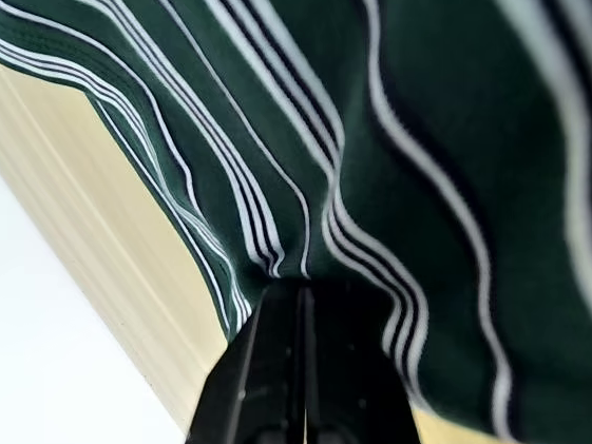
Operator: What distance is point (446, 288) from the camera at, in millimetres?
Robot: Approximately 73 millimetres
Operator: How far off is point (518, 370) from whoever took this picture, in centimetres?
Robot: Approximately 7.1 centimetres
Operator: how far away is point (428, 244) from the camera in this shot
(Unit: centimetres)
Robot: Approximately 7.1 centimetres
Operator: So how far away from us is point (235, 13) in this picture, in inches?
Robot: Approximately 3.1 inches
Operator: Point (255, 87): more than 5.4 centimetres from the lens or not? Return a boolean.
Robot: True
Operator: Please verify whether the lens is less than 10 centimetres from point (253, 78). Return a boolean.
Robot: True
